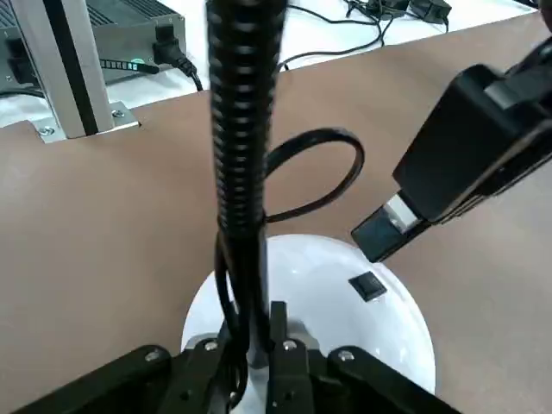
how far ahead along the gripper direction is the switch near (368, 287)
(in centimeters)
5.0 cm

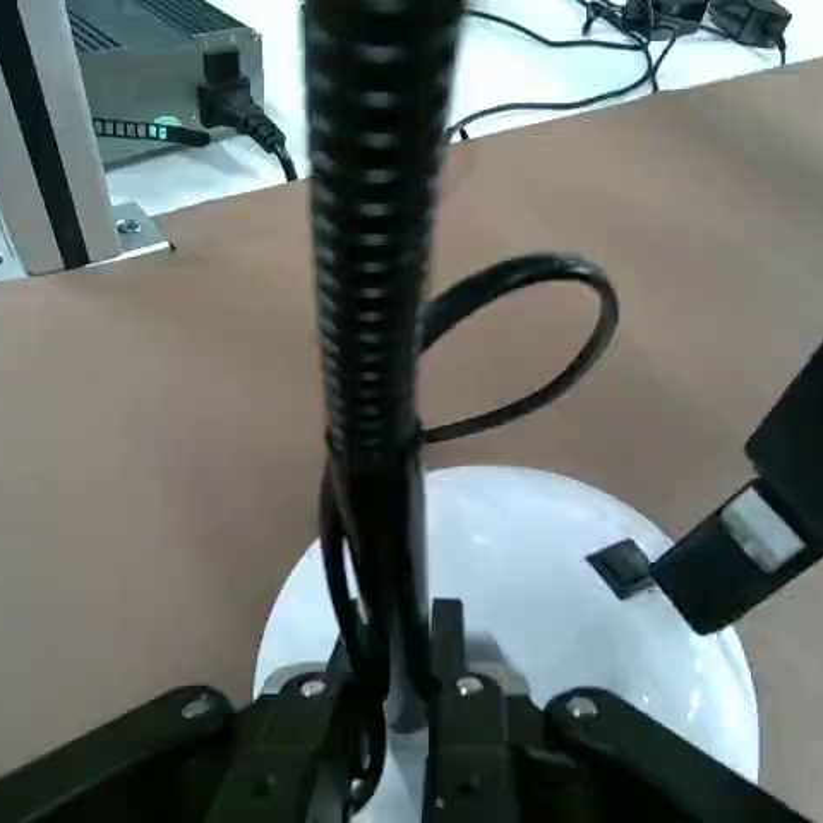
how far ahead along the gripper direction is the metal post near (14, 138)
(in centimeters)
9.6 cm

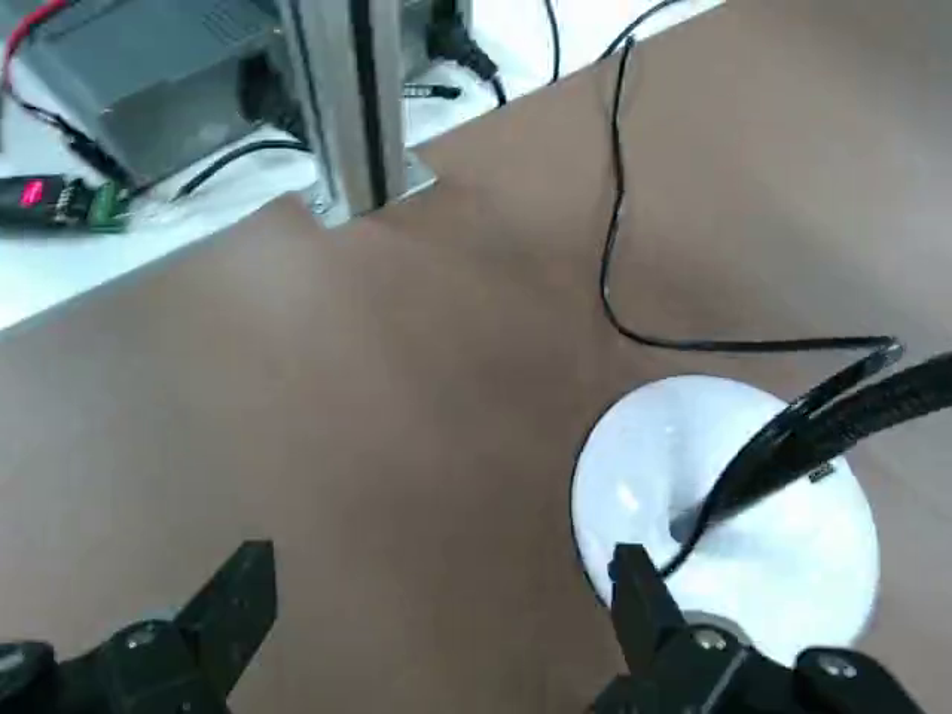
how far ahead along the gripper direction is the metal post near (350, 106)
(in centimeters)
13.8 cm

